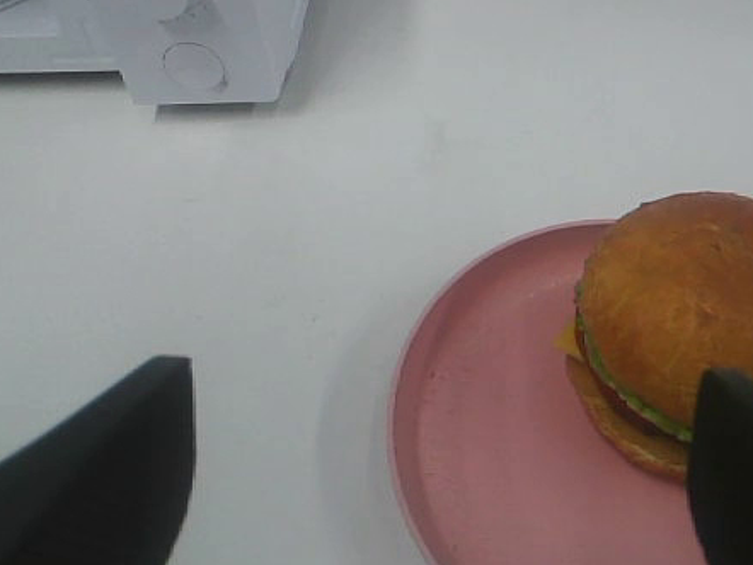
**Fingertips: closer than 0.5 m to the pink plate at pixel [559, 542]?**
Yes.

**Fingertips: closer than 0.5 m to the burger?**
Yes.

